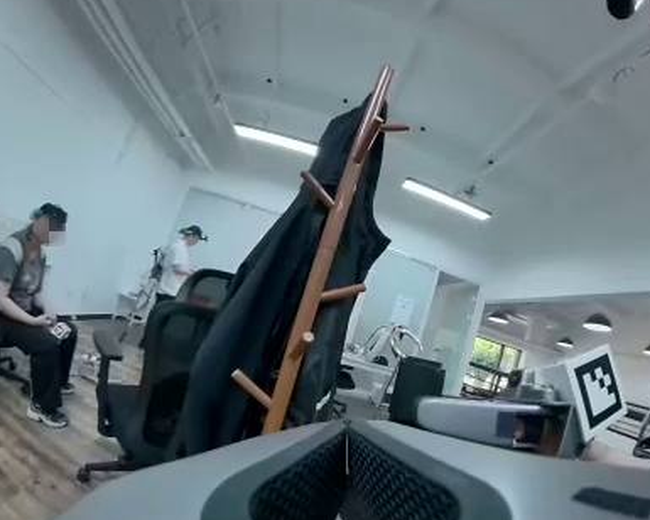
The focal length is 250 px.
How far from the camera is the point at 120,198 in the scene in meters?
3.037

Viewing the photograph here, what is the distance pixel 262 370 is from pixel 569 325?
590.7 cm

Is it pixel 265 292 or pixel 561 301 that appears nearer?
pixel 265 292

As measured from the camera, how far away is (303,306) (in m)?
0.449

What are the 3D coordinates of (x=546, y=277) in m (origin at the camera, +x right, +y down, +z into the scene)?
(3.385, 0.167, 3.138)

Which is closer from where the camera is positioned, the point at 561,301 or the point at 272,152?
the point at 561,301

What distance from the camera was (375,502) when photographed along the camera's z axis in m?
0.066

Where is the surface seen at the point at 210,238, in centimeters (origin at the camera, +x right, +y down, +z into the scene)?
(-186.9, -37.3, 403.4)

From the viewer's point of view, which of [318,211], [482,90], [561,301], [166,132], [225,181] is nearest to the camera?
[318,211]

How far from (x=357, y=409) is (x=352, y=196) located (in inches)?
123.77

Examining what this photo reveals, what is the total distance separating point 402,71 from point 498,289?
147.48 inches

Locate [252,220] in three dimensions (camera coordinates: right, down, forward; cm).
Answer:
(-117.5, -65.6, 411.3)

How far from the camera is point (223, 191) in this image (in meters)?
4.229

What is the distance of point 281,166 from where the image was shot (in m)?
4.303

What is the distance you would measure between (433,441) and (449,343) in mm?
4904

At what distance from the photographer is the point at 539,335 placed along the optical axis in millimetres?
3870

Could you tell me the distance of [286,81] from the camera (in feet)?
10.602

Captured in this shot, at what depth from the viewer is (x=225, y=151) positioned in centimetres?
432.1

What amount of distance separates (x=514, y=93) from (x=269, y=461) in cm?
355.8

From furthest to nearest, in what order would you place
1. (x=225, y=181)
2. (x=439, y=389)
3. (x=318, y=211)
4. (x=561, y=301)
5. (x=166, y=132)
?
(x=225, y=181)
(x=166, y=132)
(x=561, y=301)
(x=318, y=211)
(x=439, y=389)

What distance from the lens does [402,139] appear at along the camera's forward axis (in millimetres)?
3505

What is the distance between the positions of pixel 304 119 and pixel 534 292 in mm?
4441
